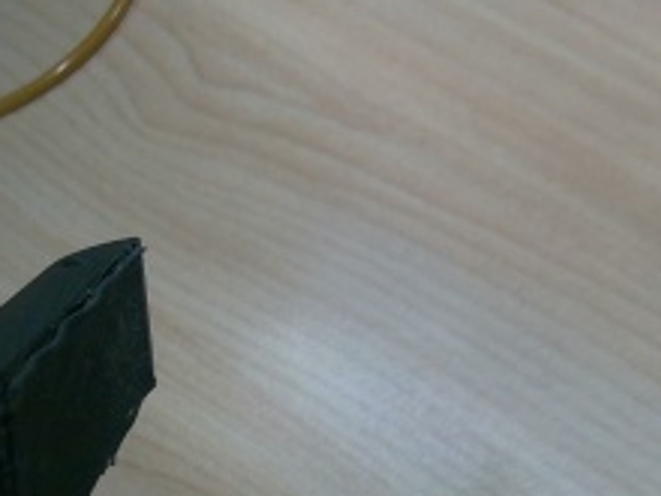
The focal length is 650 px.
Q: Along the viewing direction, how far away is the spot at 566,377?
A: About 18.0 centimeters.
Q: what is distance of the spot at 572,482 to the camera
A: About 16.8 centimeters.
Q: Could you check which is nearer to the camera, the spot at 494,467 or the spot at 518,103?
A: The spot at 494,467.
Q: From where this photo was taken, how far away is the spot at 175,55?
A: About 23.6 centimeters.
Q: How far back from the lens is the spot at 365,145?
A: About 21.5 centimeters.
